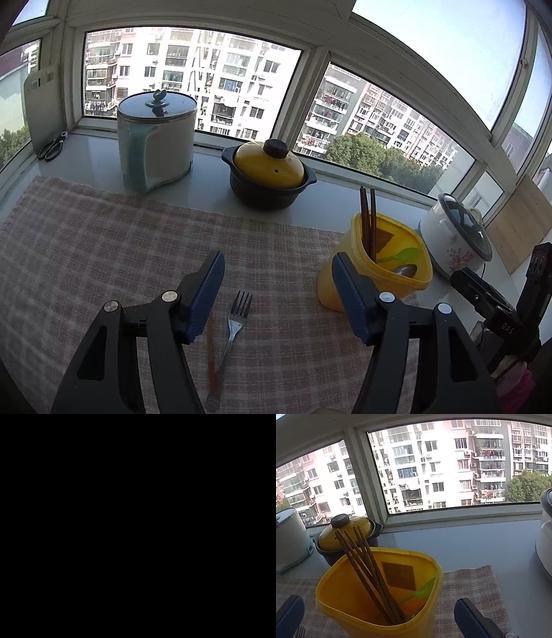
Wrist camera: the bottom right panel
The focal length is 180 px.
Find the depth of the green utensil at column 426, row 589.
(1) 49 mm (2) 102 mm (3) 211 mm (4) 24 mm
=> 3
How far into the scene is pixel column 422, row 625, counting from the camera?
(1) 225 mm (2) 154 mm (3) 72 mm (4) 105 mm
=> 2
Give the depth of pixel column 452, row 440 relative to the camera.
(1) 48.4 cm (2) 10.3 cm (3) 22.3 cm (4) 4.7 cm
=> 1
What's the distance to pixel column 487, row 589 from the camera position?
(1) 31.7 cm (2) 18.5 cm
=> 1
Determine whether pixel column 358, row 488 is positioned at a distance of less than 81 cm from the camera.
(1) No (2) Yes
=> 2
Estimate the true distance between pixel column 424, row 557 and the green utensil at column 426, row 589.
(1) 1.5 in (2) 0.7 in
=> 1
